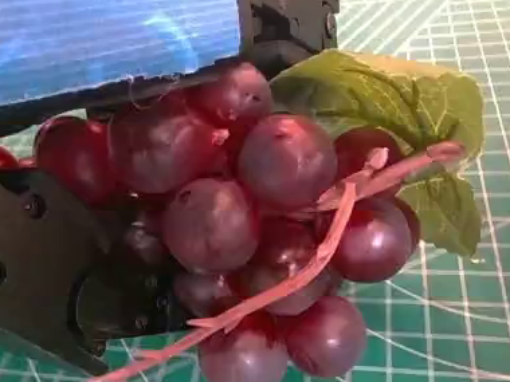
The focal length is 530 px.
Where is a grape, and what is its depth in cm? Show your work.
Location: (244, 223)
Edge pixels: (161, 225), (259, 225)
Size in the image = 259 - 161 = 98 px
Physical size ≈ 1.8 cm
Distance from the camera = focal length × physical size / size in the image = 530 × 1.8 / 98 = 9.7 cm
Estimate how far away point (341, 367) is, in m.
0.103
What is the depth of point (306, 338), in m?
0.104
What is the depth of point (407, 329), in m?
0.131
